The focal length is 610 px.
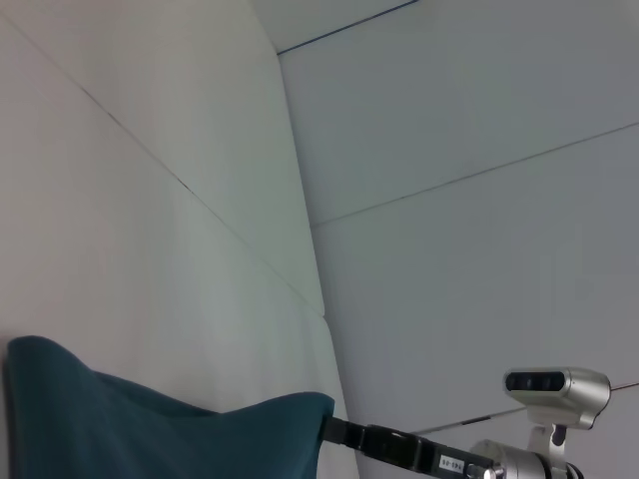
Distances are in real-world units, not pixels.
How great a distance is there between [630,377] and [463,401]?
22.6 centimetres

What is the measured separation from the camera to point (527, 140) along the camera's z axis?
100.9 centimetres

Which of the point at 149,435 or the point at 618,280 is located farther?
the point at 618,280

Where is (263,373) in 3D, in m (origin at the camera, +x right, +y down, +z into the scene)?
(-0.051, 0.134, 0.624)

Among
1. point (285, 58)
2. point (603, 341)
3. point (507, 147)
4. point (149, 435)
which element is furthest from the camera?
point (285, 58)

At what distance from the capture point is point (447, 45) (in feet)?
3.661

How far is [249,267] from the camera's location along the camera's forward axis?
0.682 metres

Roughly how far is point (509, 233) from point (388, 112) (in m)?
0.317

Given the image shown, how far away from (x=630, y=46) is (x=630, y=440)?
62.8 cm

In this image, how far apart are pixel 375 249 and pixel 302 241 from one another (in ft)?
0.443

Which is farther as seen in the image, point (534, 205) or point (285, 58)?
point (285, 58)

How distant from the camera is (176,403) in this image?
16.87 inches

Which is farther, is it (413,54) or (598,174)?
(413,54)

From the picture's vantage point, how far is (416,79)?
111.3 cm

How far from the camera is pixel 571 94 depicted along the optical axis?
39.84 inches

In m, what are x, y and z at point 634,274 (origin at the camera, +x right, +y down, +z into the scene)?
(0.461, 0.045, 0.883)

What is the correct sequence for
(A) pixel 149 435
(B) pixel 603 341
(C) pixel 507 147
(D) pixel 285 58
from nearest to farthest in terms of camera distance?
(A) pixel 149 435 → (B) pixel 603 341 → (C) pixel 507 147 → (D) pixel 285 58

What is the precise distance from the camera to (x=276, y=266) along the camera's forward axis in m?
0.784

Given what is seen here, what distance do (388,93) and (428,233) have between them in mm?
289

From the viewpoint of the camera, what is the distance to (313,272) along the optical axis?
97.7cm

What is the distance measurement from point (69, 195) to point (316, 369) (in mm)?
507

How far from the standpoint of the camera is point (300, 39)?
3.924 feet

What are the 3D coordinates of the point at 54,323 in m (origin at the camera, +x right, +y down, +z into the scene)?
(-0.142, 0.044, 0.337)
